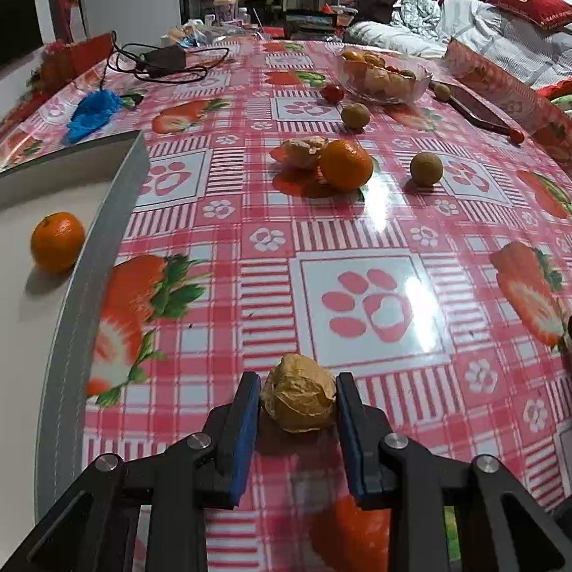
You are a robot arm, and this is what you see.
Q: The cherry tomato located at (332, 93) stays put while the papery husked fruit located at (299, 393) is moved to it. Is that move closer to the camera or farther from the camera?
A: Farther
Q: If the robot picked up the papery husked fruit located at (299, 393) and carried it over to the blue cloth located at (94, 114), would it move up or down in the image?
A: Up
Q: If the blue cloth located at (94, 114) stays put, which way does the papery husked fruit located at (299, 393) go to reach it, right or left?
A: Left
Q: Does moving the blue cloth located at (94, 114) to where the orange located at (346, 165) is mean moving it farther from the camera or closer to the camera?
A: Closer
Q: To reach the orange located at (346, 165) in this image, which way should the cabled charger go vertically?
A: Down
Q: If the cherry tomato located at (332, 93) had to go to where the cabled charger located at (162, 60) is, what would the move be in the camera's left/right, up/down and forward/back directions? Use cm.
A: Left: 25.0 cm, up: 16.5 cm and forward: 7.4 cm
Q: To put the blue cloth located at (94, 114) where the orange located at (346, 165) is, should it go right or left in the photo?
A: Right
